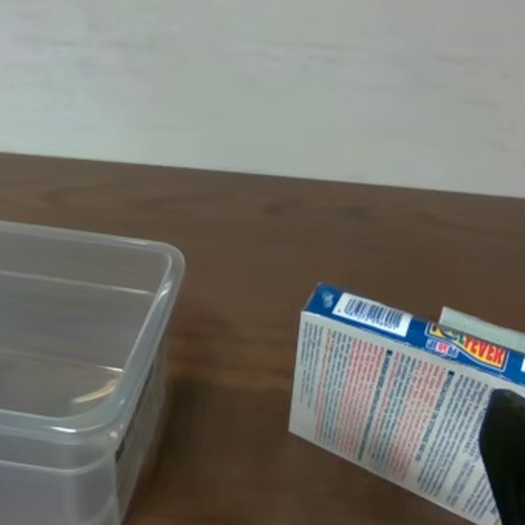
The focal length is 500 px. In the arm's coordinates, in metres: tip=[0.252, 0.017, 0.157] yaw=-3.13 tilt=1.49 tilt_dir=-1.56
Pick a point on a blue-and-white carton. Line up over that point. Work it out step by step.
Blue-and-white carton: at (440, 401)
Going straight down, the gripper lands: below the image
Offset right in the image ~ 0.093 m
Offset up in the image ~ 0.095 m
Image right, in the arm's axes = (cos(yaw), sin(yaw)) = (cos(-3.13), sin(-3.13)) = (-1.000, -0.012)
Image up, in the arm's axes = (-sin(yaw), cos(yaw)) = (0.012, -1.000)
Move = offset right * image right + offset up * image up = 0.093 * (-1.000, -0.012) + 0.095 * (0.012, -1.000) = (-0.092, -0.096) m
Goal = tip + move = (0.252, 0.017) + (-0.092, -0.096) = (0.160, -0.079) m
Distance to move = sqrt((-0.092)**2 + (-0.096)**2) = 0.133 m
Lined up already (within 0.02 m)? 0.133 >= 0.02, so no
